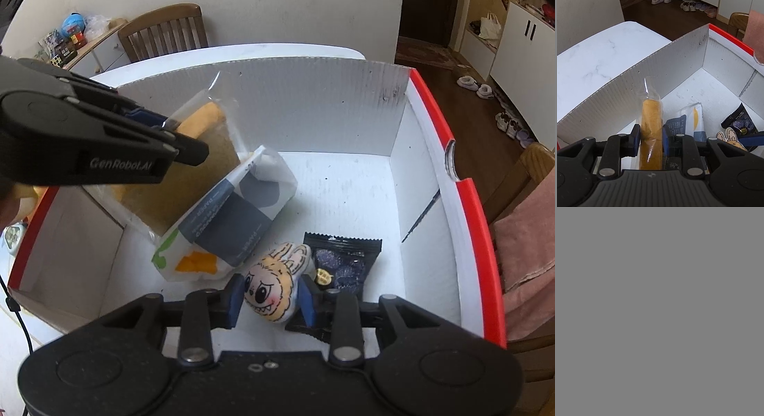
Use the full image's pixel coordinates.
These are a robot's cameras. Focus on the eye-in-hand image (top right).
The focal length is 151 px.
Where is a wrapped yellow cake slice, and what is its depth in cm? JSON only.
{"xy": [652, 119], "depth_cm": 14.5}
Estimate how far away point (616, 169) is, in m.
0.061
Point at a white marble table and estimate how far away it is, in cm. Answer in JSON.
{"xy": [562, 70], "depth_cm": 34.6}
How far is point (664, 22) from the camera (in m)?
1.753
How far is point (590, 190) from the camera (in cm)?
4.6
